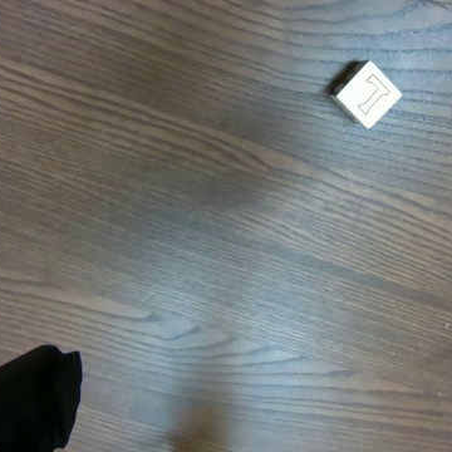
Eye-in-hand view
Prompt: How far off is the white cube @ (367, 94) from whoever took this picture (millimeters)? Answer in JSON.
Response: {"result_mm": 253}

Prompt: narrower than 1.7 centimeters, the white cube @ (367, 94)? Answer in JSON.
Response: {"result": false}

